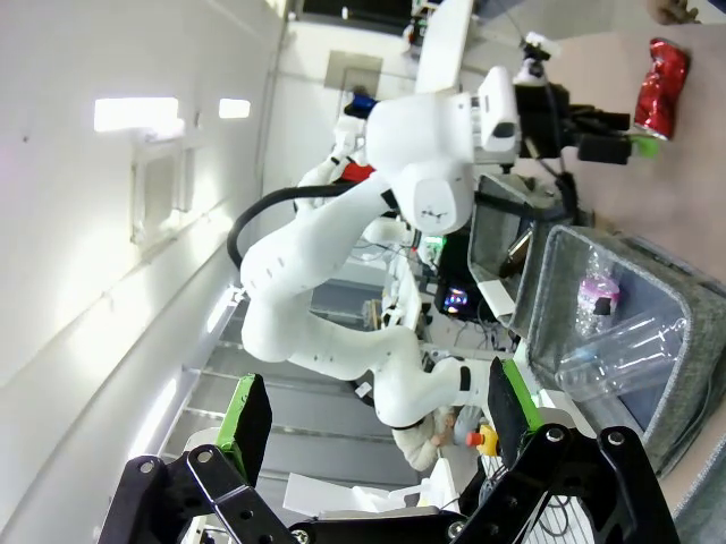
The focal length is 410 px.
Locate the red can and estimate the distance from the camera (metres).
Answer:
(661,74), 0.363 metres

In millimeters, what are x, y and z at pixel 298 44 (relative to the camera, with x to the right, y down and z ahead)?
(-918, -3361, 5166)

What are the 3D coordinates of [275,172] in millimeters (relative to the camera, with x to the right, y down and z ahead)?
(-1247, -1523, 5608)

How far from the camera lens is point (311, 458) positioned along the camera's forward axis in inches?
137.07

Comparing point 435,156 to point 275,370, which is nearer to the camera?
point 435,156

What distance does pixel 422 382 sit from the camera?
34.23 inches

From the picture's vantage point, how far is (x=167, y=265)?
314.0 centimetres

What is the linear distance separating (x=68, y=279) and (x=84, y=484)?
1266 millimetres

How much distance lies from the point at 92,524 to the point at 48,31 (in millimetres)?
2801

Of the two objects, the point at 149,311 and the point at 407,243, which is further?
the point at 149,311

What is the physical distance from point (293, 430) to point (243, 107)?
366.3 centimetres

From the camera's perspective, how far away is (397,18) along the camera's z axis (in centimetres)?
491.6

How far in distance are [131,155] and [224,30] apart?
1945mm

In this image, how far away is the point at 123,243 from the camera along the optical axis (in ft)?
7.806

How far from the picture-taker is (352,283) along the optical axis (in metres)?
5.741

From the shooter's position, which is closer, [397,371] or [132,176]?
[397,371]

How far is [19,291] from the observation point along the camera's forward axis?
140.9cm

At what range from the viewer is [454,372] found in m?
0.899
